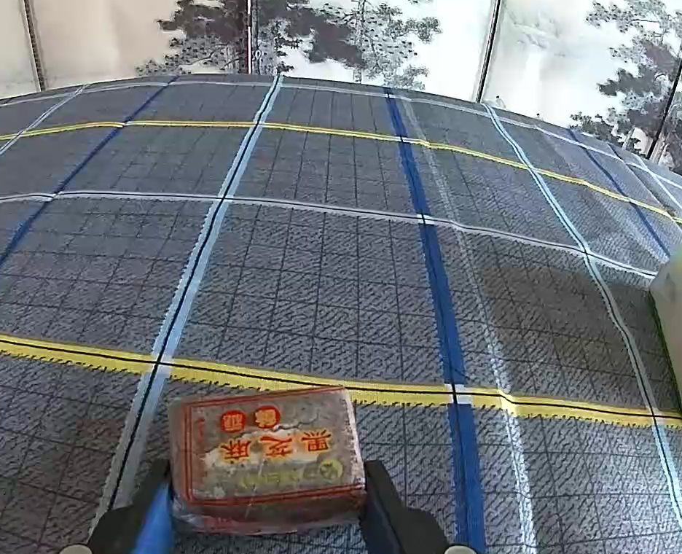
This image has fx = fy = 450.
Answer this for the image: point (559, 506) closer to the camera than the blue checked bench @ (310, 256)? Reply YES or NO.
YES.
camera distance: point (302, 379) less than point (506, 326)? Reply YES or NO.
YES.
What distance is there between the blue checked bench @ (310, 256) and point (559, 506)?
14.1 centimetres.
